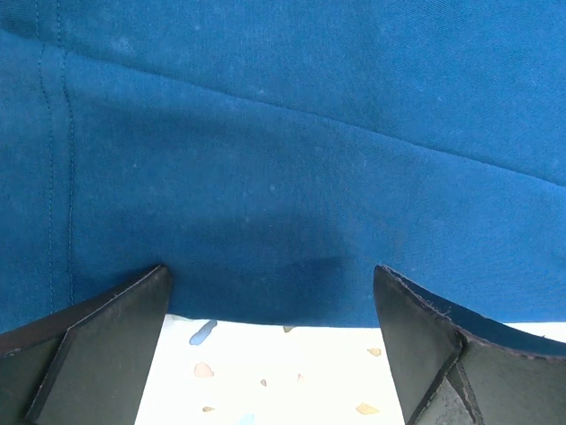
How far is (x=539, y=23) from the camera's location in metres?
0.178

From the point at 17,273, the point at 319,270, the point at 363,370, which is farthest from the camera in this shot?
the point at 363,370

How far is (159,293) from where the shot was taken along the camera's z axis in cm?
13.7

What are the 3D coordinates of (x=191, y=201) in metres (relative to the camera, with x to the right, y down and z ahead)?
(-0.038, -0.005, 0.148)

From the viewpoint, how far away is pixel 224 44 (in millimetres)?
139

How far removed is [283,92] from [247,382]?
139 millimetres

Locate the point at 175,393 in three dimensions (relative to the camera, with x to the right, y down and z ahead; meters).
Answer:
(-0.051, 0.085, 0.164)

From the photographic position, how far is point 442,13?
0.161 meters

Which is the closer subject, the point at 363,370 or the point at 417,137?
the point at 417,137

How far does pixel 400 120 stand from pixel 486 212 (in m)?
0.076

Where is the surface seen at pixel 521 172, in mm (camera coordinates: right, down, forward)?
(135, -23, 194)

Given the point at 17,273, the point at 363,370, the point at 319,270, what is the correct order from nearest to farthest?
the point at 17,273, the point at 319,270, the point at 363,370

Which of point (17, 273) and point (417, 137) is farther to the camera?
point (417, 137)

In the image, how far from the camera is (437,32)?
0.162 metres

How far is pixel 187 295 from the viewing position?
0.500ft

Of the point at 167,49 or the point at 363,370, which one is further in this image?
the point at 363,370

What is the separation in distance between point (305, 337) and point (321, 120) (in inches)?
4.20

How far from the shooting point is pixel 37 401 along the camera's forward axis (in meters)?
0.070

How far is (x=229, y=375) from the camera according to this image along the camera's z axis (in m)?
0.170

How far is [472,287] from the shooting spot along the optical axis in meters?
0.201

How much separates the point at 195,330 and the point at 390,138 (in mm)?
128

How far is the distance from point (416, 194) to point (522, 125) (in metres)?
0.075

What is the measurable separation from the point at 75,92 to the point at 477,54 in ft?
0.592
